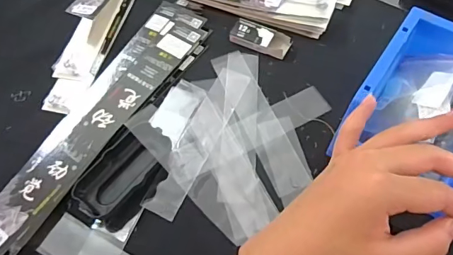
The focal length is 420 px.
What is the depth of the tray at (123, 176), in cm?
45.8
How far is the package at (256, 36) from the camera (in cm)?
56.3
